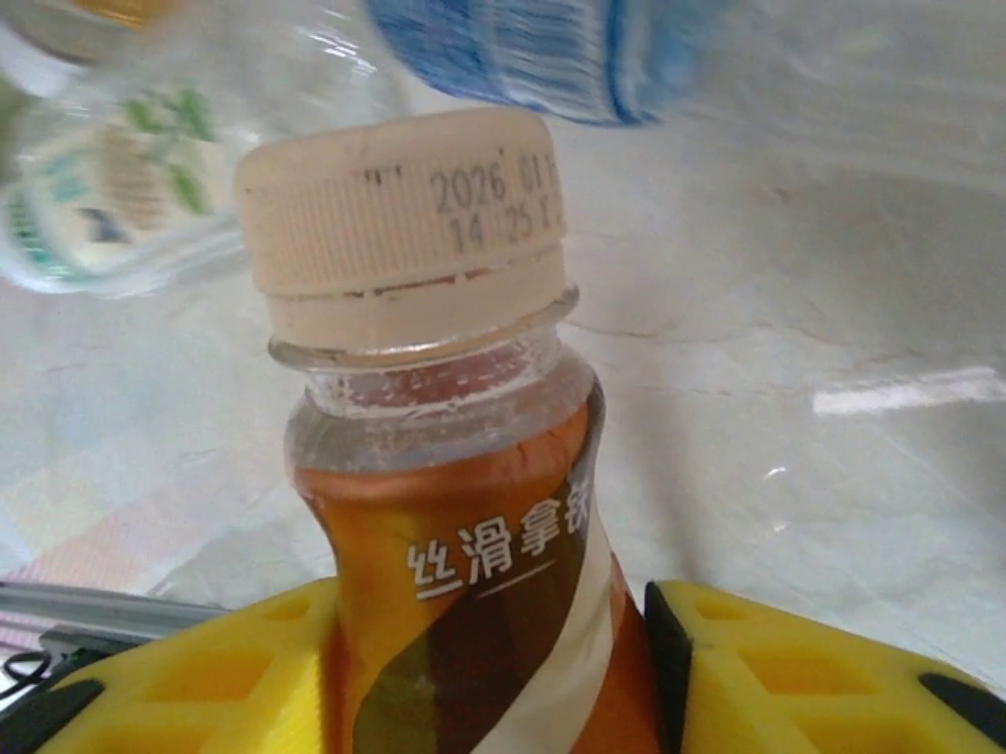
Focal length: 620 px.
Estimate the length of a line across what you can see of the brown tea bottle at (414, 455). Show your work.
Actual size ≈ 3.5 cm
Endpoints: (291, 475), (601, 425)
Size in pixels = √((601 − 291)² + (475 − 425)²) = 314 px
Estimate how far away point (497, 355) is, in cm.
6.5
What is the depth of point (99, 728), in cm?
5.6
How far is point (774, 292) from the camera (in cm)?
13.9
